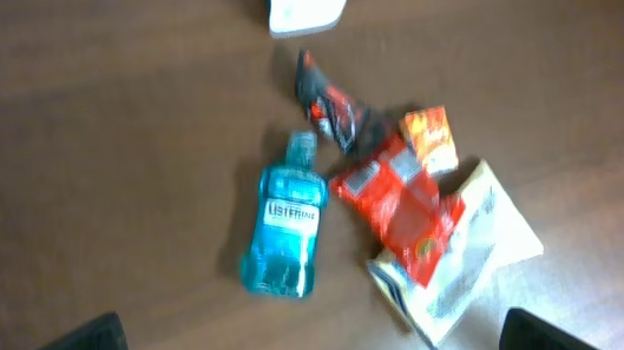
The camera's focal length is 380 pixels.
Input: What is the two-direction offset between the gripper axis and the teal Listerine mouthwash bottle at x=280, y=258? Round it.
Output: 4 centimetres left, 16 centimetres down
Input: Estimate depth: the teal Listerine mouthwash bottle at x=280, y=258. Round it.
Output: 40 centimetres
